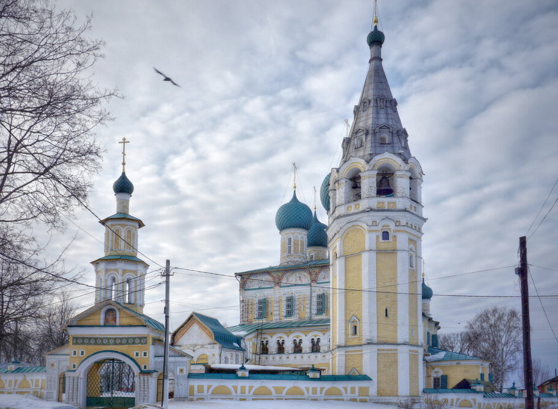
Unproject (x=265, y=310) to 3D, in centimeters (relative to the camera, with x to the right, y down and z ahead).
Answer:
(-88, 694, 3727)

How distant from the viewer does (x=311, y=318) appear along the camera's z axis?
1401 inches

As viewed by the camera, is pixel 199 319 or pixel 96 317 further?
pixel 199 319

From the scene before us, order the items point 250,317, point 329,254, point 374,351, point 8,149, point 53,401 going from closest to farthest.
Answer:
point 8,149, point 53,401, point 374,351, point 329,254, point 250,317

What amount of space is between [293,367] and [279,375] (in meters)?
9.47

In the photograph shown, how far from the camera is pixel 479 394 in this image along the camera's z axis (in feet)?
80.0

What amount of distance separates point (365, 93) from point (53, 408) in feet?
68.7

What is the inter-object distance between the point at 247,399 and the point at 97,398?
5.84 metres

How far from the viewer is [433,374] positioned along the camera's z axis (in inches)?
1181

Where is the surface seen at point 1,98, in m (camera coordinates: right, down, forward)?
(-3.69, -1.41, 7.52)

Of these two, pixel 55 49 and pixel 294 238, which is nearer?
pixel 55 49

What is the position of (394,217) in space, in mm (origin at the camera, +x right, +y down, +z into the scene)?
(5392, 614, 26665)

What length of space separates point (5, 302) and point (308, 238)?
32315mm

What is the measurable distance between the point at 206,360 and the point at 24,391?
365 inches

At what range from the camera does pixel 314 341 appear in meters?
33.6

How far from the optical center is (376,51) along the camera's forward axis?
1247 inches

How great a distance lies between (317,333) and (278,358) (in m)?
2.81

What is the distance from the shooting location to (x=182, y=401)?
21.8 meters

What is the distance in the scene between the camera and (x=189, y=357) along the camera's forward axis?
2272cm

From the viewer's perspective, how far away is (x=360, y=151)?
28758mm

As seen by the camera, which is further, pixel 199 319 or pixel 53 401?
pixel 199 319

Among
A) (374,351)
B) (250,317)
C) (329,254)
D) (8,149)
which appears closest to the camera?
(8,149)

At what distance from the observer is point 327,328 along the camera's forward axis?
33256 millimetres
